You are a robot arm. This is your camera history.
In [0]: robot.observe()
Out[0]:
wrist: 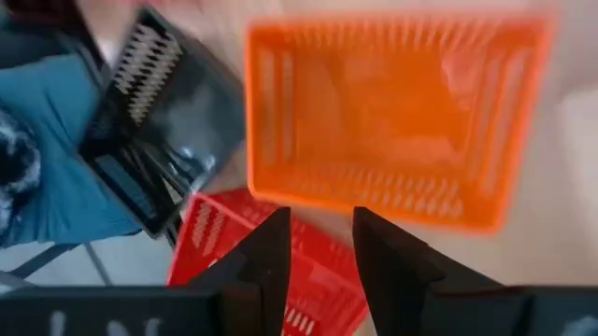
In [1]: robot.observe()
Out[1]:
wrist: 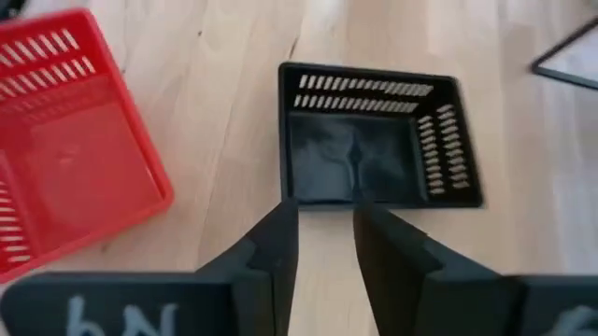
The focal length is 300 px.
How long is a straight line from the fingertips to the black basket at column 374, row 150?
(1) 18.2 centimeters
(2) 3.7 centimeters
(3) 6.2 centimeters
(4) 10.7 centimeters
1
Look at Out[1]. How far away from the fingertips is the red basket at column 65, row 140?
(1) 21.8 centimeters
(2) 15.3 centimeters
1
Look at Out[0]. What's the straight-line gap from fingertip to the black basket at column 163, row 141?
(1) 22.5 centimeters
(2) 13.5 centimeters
1
